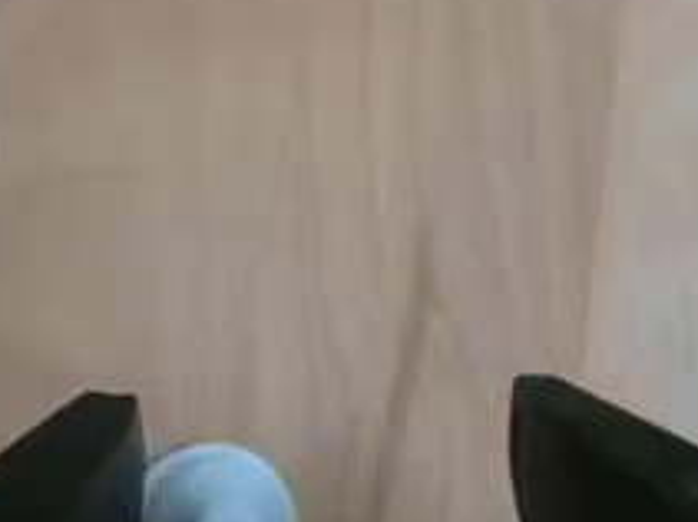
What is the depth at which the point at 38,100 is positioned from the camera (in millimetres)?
146

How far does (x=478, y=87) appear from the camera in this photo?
0.525 feet

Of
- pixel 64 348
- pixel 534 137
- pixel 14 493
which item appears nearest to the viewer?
pixel 14 493

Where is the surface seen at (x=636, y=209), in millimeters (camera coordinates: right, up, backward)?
(41, 7, -161)

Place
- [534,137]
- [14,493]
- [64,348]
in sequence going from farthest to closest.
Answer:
1. [534,137]
2. [64,348]
3. [14,493]

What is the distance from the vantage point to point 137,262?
0.473 ft

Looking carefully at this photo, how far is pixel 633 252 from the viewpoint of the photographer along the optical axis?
0.523 ft

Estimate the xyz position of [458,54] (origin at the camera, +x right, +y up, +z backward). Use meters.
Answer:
(0.016, 0.030, -0.160)

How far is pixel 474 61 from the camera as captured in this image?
0.161 m

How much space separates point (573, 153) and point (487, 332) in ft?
0.099

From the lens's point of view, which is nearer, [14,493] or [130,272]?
[14,493]

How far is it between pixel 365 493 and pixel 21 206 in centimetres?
6.0

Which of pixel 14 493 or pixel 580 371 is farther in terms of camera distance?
pixel 580 371

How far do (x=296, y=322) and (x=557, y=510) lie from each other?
5.6cm

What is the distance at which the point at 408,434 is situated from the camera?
0.147m

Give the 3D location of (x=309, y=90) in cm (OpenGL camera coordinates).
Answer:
(-0.6, 2.4, -15.4)

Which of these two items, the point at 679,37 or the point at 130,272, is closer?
the point at 130,272

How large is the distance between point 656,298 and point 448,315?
0.101ft

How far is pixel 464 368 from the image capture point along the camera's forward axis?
15.0 centimetres

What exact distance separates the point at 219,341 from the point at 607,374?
0.054 meters

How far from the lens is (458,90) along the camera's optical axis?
15.9 centimetres

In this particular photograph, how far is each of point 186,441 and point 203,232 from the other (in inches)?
1.11

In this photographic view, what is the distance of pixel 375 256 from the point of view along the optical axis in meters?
0.151
